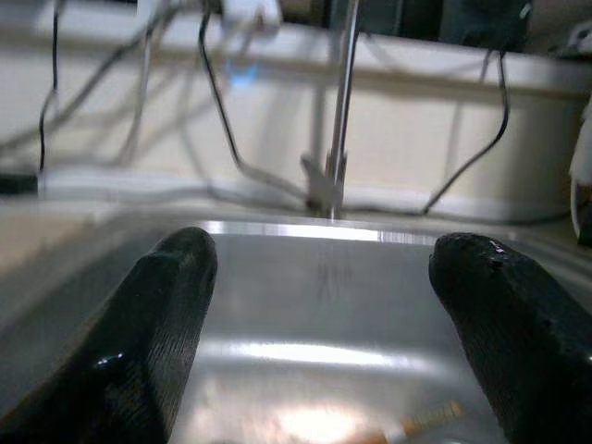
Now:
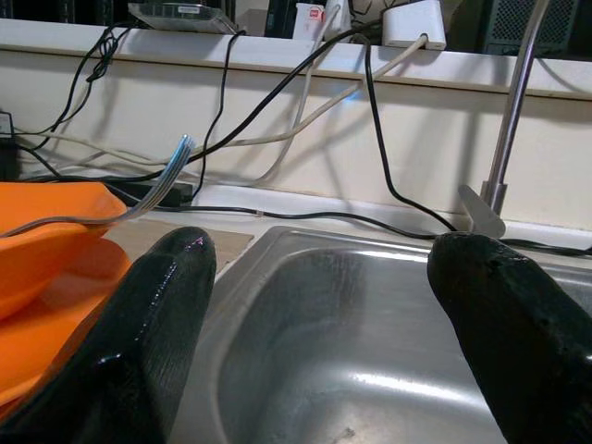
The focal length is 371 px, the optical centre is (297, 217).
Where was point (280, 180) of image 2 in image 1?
[139, 160]
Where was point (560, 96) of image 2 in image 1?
[389, 74]
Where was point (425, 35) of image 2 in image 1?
[259, 11]
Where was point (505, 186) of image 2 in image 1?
[345, 157]
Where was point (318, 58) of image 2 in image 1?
[157, 33]
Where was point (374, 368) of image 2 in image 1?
[236, 337]
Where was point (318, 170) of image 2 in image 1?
[176, 148]
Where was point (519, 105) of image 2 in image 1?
[349, 84]
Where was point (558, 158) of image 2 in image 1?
[393, 130]
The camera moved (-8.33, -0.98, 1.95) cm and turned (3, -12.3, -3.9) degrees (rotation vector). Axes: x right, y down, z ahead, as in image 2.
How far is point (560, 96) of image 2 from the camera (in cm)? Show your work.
Same point in image 1: (389, 74)
Lens distortion: small
Without the rotation = (389, 74) rotated by (-3, 12.3, 3.9) degrees = (487, 95)
Shift in x = 487 - 560 = -73 px
Pixels from centre = 487 - 297 = 190 px
Depth = (focal length * move right - pixels from centre * move ahead) / shift = (371 * (-8.33) - 190 * 1.95) / (-73) = (-3090.43 - 370.5) / (-73) = -3460.93 / (-73) = 47.4 cm
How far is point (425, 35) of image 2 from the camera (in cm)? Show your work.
Same point in image 1: (259, 11)
Lens distortion: small
Without the rotation = (259, 11) rotated by (-3, 12.3, 3.9) degrees = (352, 35)
Shift in x = 352 - 425 = -73 px
Pixels from centre = 352 - 297 = 55 px
Depth = (focal length * move right - pixels from centre * move ahead) / shift = (371 * (-8.33) - 55 * 1.95) / (-73) = (-3090.43 - 107.25) / (-73) = -3197.68 / (-73) = 43.8 cm
